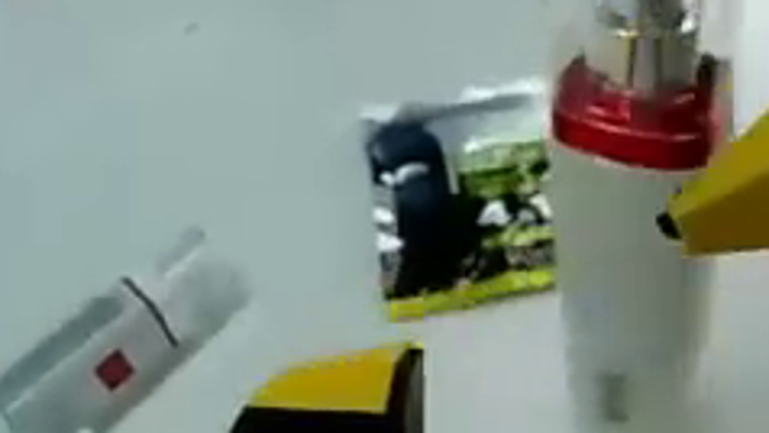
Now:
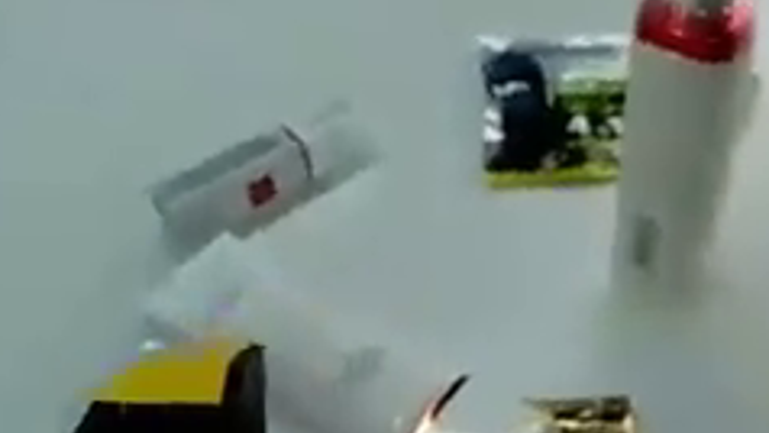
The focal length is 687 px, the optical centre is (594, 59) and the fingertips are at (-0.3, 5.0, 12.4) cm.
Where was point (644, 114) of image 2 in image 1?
[586, 212]
